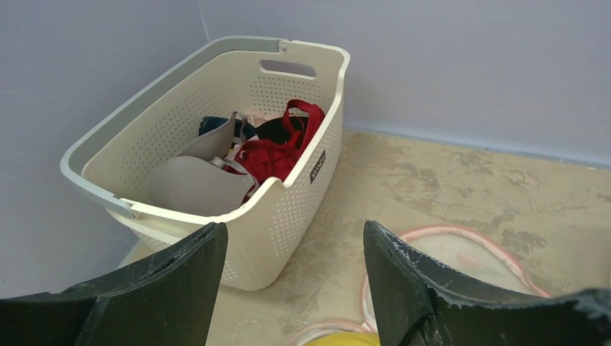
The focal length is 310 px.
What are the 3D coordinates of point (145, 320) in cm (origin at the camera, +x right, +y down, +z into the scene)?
(-4.0, 3.5, 7.4)

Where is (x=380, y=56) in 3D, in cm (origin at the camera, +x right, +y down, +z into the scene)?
(12.6, -21.3, 55.0)

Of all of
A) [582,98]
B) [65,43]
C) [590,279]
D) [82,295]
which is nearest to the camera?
[82,295]

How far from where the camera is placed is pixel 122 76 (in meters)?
0.468

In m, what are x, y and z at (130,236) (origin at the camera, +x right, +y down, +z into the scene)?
(-0.303, 0.102, 0.521)

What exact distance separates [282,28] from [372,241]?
53.9 centimetres

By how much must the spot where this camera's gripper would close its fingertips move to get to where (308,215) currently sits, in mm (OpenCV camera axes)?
(5, 34, 317)

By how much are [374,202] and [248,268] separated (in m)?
0.246

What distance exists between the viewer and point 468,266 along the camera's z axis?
0.434m

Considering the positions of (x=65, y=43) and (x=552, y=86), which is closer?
(x=65, y=43)

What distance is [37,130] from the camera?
37.2cm

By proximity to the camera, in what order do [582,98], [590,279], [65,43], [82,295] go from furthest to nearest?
[582,98] → [590,279] → [65,43] → [82,295]

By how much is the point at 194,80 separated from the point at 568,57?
1.921 feet

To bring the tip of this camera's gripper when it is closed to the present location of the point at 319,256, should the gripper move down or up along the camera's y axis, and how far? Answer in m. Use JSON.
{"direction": "down", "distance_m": 0.096}

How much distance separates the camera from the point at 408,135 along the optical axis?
2.089 feet

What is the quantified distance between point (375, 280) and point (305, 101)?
47.1 cm

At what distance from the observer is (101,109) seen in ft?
1.462

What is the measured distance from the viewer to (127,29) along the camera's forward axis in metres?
0.462

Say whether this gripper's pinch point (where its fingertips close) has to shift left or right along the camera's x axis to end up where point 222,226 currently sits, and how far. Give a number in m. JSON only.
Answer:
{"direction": "left", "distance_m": 0.032}

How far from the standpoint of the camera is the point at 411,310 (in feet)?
0.266

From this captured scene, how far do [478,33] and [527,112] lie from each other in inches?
6.91

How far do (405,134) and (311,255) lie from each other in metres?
0.332

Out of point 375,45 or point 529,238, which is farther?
point 375,45

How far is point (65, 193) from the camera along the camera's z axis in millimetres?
416

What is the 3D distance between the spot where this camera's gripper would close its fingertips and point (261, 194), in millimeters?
155

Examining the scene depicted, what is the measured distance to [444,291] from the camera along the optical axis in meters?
0.068

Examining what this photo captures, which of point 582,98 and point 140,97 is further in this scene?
point 582,98
